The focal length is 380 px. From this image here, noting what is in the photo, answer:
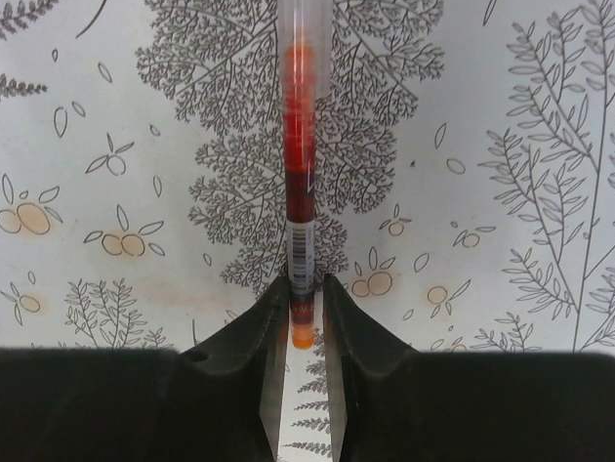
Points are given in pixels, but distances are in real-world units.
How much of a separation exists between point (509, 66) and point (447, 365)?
11.0cm

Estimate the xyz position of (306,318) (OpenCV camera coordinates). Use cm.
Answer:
(-0.1, 3.5, 15.3)

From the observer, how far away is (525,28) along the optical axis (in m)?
0.108

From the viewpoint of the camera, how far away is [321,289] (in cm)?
15.3

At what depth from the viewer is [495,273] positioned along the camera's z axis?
0.482 feet

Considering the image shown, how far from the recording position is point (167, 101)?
0.120 meters

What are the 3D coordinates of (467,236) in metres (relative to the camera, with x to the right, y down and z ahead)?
(0.058, 0.002, 0.140)

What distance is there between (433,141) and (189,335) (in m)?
0.125

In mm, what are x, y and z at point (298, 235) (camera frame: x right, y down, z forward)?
(-3, 2, 135)

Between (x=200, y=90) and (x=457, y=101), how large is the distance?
0.260 ft

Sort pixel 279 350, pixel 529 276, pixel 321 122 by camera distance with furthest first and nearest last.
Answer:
pixel 529 276
pixel 321 122
pixel 279 350

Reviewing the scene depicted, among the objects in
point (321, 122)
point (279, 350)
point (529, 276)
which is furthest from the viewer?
point (529, 276)

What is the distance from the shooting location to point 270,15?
10.8 centimetres

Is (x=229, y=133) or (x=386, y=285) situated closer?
(x=229, y=133)

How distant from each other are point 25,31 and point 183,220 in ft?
0.234

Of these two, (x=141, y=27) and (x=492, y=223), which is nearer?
(x=141, y=27)

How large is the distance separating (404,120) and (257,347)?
8.3cm

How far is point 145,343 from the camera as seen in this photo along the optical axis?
16.9 cm

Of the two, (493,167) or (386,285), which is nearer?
(493,167)

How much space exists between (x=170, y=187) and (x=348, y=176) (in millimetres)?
62

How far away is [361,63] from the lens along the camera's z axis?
11.4 centimetres

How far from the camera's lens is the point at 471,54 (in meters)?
0.112

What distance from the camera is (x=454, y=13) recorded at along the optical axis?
10.7cm
